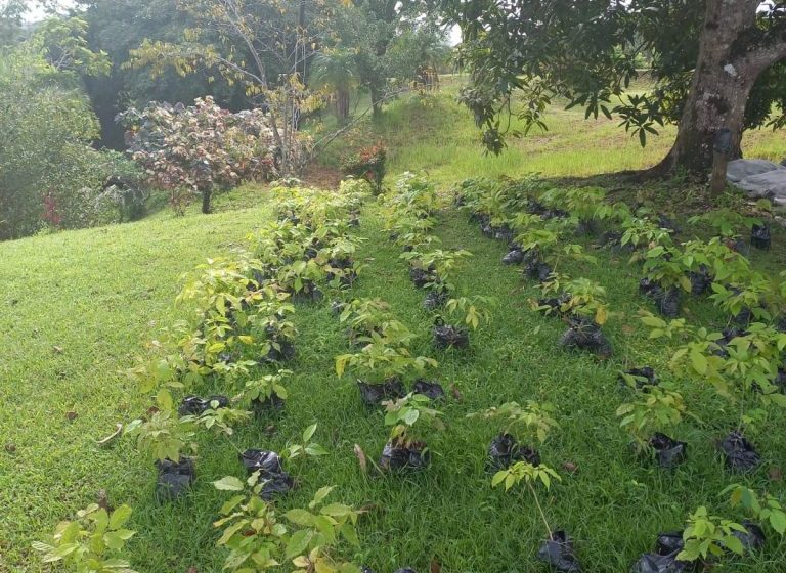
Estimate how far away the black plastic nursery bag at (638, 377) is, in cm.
258.0
